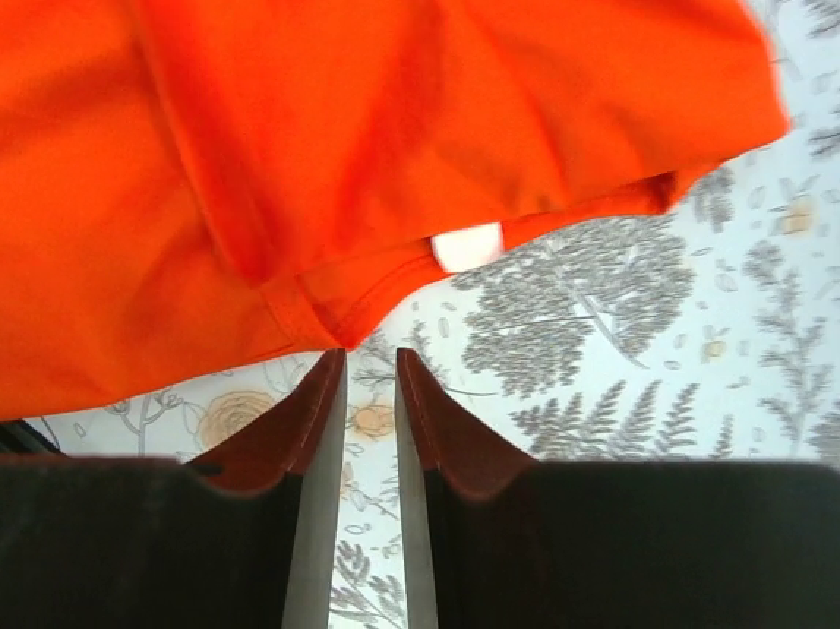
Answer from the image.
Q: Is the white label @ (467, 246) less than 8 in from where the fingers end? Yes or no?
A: Yes
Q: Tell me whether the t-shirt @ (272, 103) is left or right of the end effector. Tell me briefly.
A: The t-shirt @ (272, 103) is positioned to the gripper's left.
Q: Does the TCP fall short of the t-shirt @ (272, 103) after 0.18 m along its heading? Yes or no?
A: No
